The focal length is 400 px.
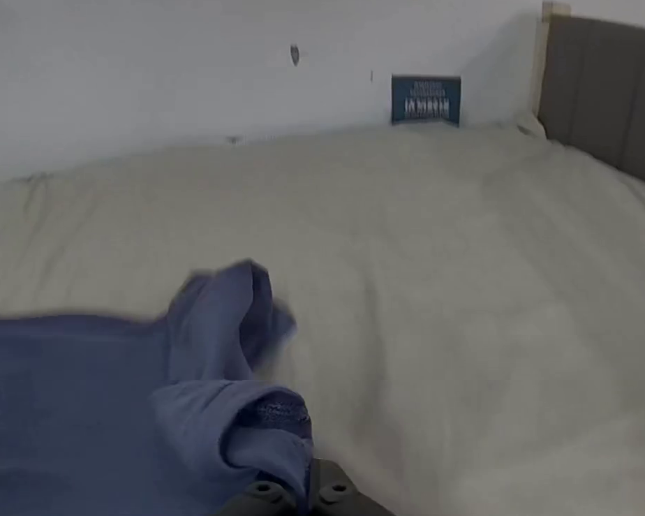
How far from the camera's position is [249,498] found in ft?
0.27

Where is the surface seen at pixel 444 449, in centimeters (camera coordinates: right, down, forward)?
(8.0, 12.2, 22.9)

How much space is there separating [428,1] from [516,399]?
2.866ft

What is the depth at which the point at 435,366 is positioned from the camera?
0.29 m

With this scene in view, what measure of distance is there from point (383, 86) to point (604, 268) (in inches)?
26.81

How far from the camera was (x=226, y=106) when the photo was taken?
0.87 m

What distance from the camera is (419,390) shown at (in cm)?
26.8

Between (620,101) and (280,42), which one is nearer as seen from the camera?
(620,101)

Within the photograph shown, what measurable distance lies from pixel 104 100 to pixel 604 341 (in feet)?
3.40

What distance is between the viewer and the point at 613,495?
181mm

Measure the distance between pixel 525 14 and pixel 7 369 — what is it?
3.874ft

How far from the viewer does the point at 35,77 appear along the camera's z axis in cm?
74.8

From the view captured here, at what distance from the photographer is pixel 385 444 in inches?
9.28

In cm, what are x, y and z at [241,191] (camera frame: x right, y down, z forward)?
(-12.1, -10.0, 58.1)

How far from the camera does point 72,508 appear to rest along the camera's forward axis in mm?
181

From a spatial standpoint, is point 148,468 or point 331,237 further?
point 331,237

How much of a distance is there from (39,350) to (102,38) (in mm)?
782

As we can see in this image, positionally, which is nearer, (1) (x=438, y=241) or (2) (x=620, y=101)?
(1) (x=438, y=241)

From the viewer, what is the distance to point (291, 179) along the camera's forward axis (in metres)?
0.61

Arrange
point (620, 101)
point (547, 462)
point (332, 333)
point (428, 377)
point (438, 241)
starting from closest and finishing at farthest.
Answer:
point (547, 462) → point (428, 377) → point (332, 333) → point (438, 241) → point (620, 101)

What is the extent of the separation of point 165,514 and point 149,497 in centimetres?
1.6

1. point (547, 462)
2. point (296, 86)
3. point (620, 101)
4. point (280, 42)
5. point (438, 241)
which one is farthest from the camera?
point (296, 86)

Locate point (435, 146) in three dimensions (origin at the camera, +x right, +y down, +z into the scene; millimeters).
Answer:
(217, -216, 728)
